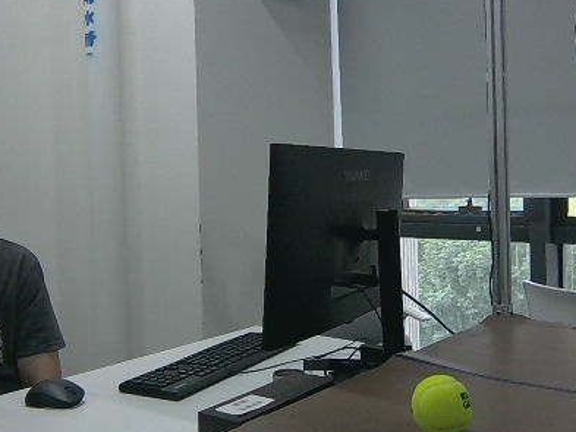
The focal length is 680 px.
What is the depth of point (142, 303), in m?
2.575
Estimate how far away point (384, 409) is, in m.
0.851
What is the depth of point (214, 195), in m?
2.449
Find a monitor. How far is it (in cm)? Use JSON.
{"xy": [336, 198], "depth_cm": 119.4}
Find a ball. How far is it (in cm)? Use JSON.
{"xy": [443, 412], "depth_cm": 73.0}
